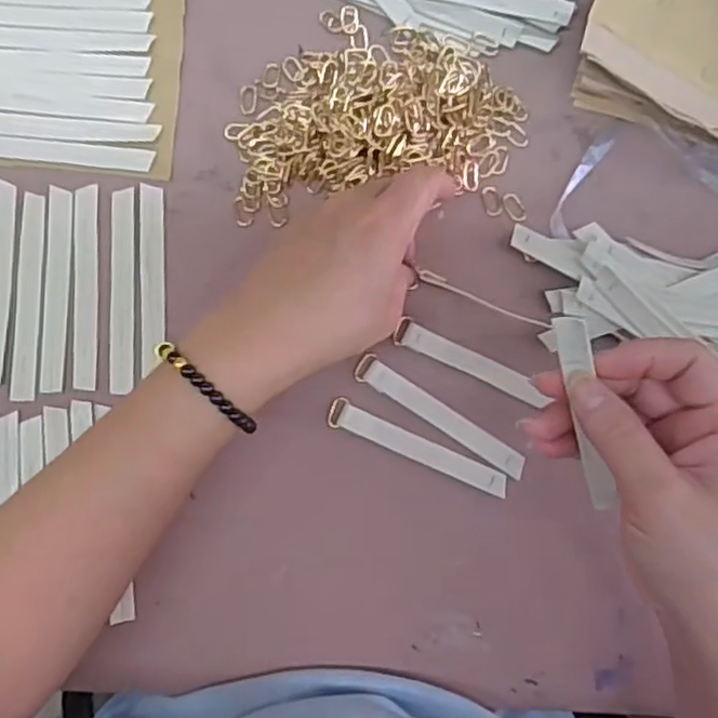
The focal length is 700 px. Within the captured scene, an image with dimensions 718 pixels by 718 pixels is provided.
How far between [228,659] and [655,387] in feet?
0.850

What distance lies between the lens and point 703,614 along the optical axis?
0.268 m

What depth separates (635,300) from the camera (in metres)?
0.364

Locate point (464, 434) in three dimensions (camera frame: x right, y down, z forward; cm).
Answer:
(5.9, 4.2, 39.4)

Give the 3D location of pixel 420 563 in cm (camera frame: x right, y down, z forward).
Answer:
(3.4, 11.4, 39.1)

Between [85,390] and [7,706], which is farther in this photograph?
[85,390]

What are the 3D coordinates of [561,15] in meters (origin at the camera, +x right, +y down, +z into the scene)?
(0.117, -0.199, 0.408)

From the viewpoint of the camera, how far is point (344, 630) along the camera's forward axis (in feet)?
1.262

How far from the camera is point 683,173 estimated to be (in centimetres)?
40.6

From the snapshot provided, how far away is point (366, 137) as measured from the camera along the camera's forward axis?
388mm

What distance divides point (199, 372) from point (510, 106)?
9.71 inches

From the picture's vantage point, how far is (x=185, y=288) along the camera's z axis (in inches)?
15.62

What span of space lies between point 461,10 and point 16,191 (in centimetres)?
27.6

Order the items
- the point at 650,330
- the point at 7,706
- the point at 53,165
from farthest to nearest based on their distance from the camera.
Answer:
1. the point at 53,165
2. the point at 650,330
3. the point at 7,706

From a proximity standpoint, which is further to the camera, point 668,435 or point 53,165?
point 53,165

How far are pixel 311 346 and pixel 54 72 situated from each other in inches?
9.53

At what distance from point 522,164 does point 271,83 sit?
0.153 meters

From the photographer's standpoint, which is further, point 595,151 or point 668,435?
point 595,151

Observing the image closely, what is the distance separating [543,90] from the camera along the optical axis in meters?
0.418

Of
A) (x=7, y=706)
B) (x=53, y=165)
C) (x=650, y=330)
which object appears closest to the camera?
(x=7, y=706)

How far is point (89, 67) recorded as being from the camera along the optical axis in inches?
16.04

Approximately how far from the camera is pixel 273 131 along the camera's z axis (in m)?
0.399

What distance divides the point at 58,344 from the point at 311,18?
23.8 cm
